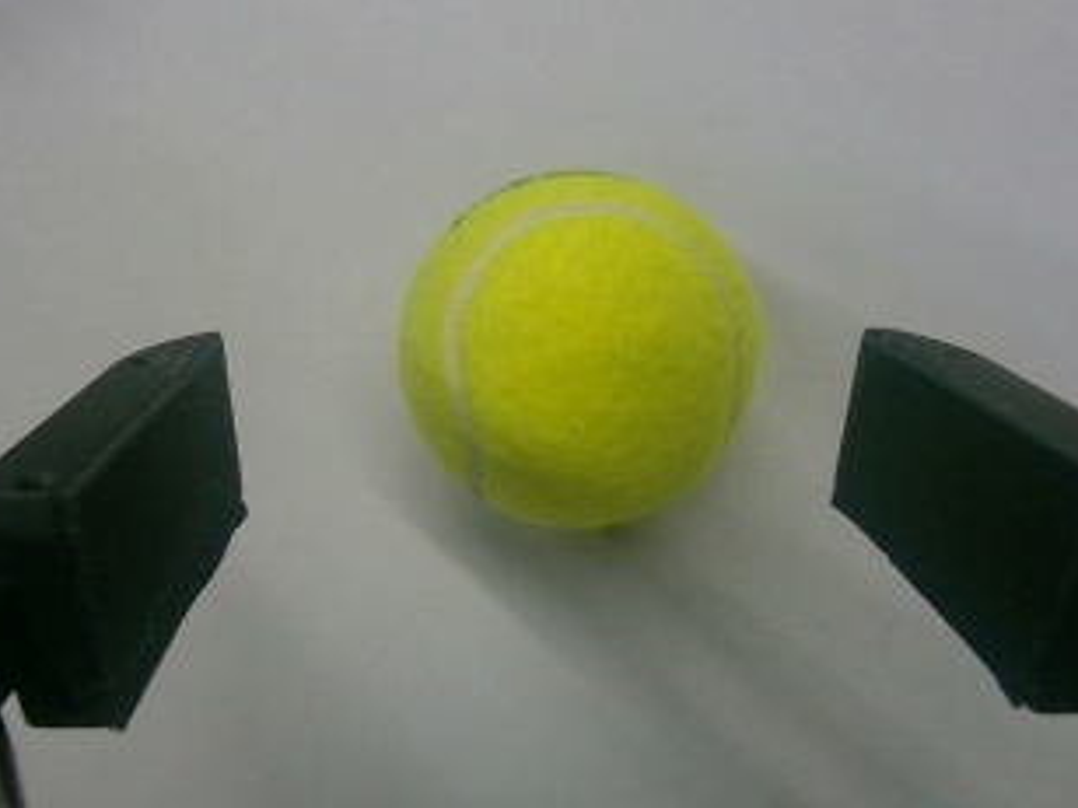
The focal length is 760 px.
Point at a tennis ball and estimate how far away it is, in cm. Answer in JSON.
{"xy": [582, 348], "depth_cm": 11.1}
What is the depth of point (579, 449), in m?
0.12
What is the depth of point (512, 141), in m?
0.22
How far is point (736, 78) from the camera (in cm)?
21.3
